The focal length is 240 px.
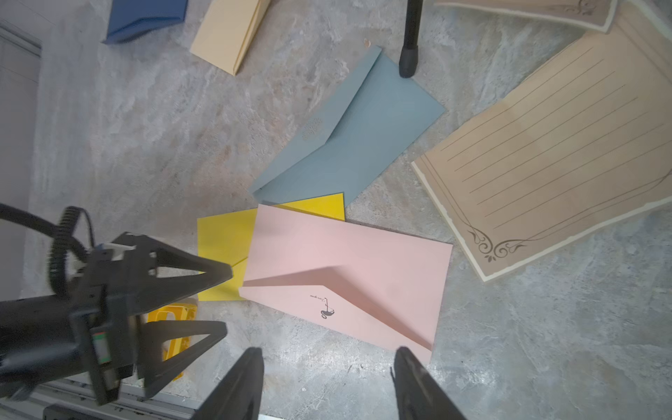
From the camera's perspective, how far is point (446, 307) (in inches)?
8.89

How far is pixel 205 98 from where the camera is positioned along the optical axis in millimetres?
364

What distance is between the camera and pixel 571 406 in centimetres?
18.9

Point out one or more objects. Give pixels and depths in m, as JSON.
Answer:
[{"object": "pink envelope", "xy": [345, 261], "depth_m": 0.261}, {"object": "yellow envelope", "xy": [221, 250], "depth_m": 0.325}]

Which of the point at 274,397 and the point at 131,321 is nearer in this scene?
the point at 131,321

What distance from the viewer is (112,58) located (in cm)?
46.3

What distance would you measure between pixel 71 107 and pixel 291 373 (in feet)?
2.22

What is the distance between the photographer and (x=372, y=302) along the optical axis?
0.25 m

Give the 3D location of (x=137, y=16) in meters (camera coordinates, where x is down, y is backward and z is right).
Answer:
(-0.357, -0.437, -0.349)

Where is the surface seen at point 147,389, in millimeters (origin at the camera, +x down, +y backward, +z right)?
(138, -208, -158)

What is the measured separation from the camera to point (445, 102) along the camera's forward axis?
0.795 feet

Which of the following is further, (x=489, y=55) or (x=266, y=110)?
(x=266, y=110)

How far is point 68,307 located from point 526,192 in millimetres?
378

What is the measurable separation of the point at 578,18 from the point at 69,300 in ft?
1.43

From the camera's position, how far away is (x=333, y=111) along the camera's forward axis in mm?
285

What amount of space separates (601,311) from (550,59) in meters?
0.21

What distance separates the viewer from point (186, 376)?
0.33m

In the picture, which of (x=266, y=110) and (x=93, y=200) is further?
(x=93, y=200)
